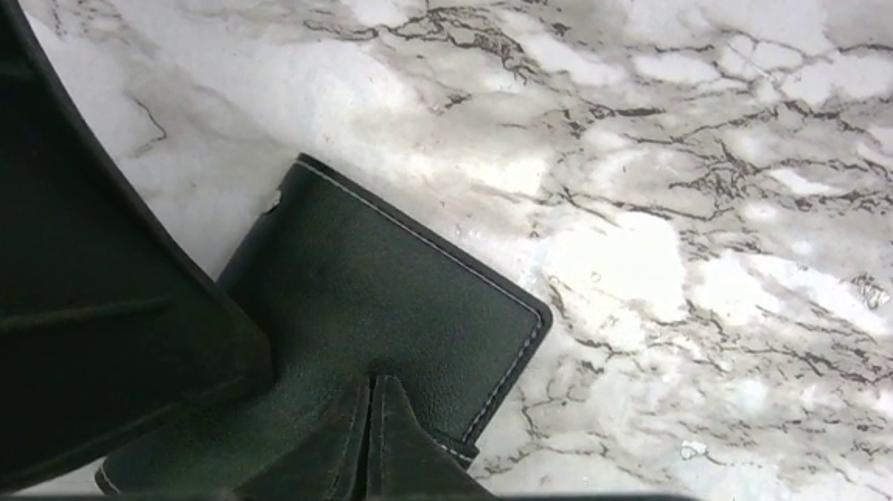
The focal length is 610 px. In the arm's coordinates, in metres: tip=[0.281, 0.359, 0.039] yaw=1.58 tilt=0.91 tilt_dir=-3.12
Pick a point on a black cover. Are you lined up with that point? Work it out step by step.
Black cover: pixel (356, 292)
Spot straight below the gripper: (379, 384)
Gap right in the picture ≈ -0.006 m
Gap up in the picture ≈ 0.025 m
Picture right, in the arm's axes = (cos(yaw), sin(yaw)) = (cos(1.58), sin(1.58)) = (-0.009, 1.000)
Picture up, in the arm's axes = (-sin(yaw), cos(yaw)) = (-1.000, -0.009)
Move = gap right × picture right + gap up × picture up = -0.006 × (-0.009, 1.000) + 0.025 × (-1.000, -0.009) = (-0.025, -0.006) m
Target = tip + move = (0.281, 0.359) + (-0.025, -0.006) = (0.256, 0.353) m
Distance to move = √((-0.025)² + (-0.006)²) = 0.026 m
Lined up (within 0.02 m)? 0.026 ≥ 0.02, so no
